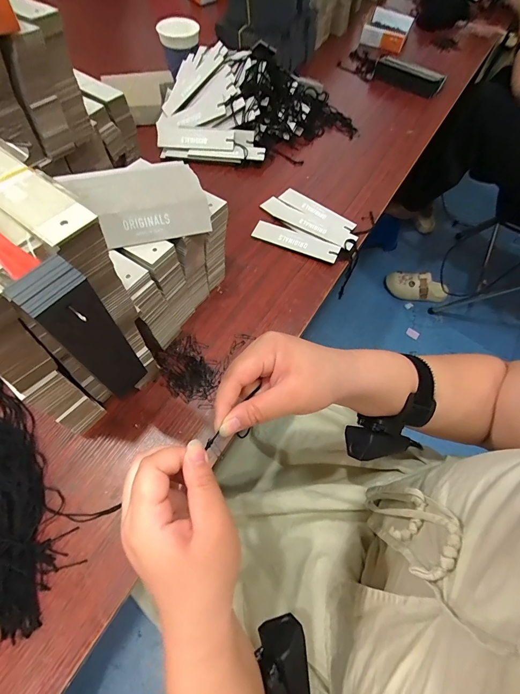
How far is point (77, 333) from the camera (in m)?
0.206
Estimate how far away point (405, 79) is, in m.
0.688
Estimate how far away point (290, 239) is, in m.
0.474
